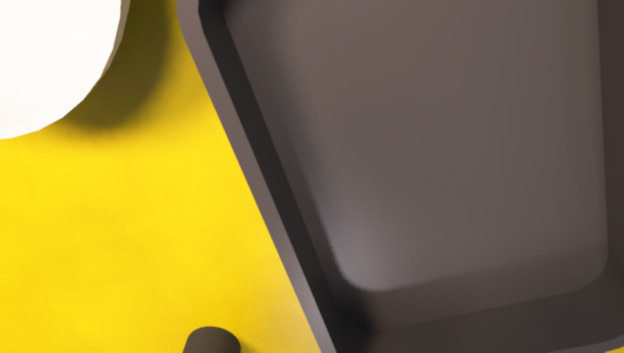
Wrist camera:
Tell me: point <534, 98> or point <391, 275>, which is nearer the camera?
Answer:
Point <534, 98>
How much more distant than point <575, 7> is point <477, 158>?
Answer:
1.1 inches
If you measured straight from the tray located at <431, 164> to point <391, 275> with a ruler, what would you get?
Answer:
2.3 inches
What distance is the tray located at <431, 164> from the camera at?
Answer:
7.4 inches
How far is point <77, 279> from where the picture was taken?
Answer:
8.9 inches
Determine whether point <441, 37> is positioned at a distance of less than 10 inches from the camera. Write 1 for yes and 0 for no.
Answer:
1
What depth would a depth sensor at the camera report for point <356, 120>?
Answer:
7.1 inches
